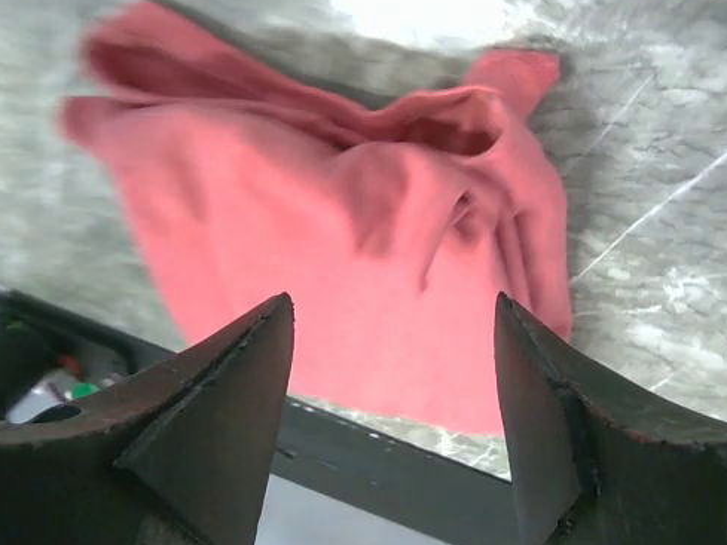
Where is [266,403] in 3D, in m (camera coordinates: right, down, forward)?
(-0.020, 0.027, 0.127)

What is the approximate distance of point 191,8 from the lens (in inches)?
10.30

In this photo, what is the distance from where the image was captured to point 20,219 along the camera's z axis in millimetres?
432

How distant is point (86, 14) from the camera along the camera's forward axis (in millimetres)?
287

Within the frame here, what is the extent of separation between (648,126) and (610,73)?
27 millimetres

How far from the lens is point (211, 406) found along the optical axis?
0.10 m

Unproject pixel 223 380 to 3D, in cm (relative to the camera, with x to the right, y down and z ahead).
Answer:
(-2.3, 1.8, 9.9)

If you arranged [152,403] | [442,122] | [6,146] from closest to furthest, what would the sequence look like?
[152,403]
[442,122]
[6,146]

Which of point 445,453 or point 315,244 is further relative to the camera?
point 445,453

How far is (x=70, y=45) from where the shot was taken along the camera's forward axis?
305mm

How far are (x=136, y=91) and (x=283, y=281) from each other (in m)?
0.11

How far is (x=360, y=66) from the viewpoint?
0.25 meters

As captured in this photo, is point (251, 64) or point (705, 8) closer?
point (705, 8)

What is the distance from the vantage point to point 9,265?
0.48 metres

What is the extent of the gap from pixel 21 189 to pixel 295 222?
26.6cm

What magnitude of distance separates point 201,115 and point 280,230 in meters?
0.06

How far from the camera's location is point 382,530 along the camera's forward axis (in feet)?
1.73

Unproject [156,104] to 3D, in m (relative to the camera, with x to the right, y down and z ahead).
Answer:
(-0.092, -0.075, 0.264)

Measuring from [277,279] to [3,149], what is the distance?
0.23m

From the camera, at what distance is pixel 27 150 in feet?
1.23

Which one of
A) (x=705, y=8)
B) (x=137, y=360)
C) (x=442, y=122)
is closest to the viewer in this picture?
(x=705, y=8)

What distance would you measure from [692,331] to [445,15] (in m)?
0.19
